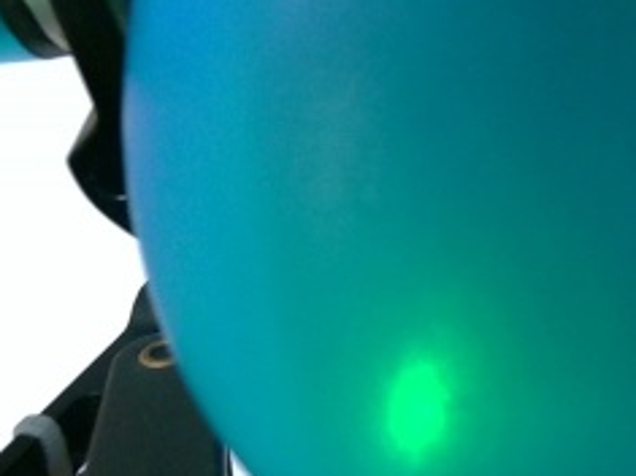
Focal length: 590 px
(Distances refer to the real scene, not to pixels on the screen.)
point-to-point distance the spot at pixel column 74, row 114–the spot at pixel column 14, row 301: 85 millimeters.
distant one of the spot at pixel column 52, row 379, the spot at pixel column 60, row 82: The spot at pixel column 60, row 82.
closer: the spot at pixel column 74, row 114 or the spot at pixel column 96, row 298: The spot at pixel column 96, row 298.
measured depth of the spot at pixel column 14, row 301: 233 millimeters.
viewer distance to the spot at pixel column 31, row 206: 250 millimeters.
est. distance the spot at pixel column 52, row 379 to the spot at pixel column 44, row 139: 104 millimeters.
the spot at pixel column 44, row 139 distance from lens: 263 millimeters.
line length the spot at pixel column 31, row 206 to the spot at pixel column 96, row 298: 52 millimeters.
